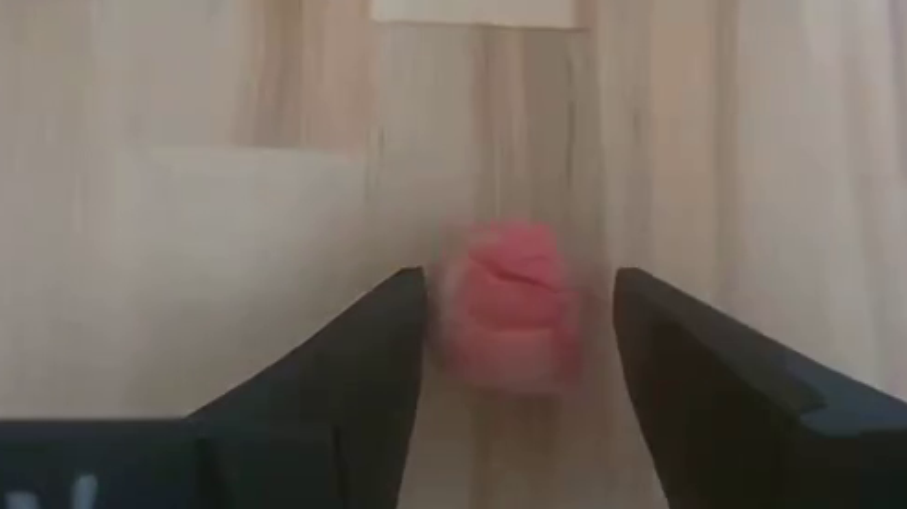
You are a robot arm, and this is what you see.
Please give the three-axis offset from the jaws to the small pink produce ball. Move 0.5 centimeters left, 0.2 centimeters down and 1.0 centimeters back.
